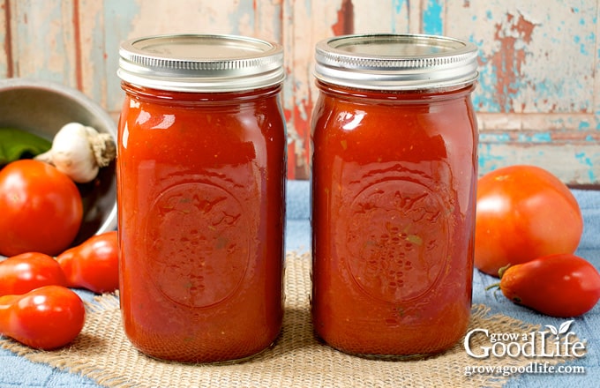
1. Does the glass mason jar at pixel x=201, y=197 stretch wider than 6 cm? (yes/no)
Yes
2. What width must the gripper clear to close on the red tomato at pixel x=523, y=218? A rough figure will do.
About 7 cm
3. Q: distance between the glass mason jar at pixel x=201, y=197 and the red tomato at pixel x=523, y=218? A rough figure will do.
About 27 cm
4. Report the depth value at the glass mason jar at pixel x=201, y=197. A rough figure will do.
About 77 cm
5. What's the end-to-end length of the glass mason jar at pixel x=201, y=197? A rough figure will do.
About 18 cm
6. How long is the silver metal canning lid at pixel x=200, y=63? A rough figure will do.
About 9 cm
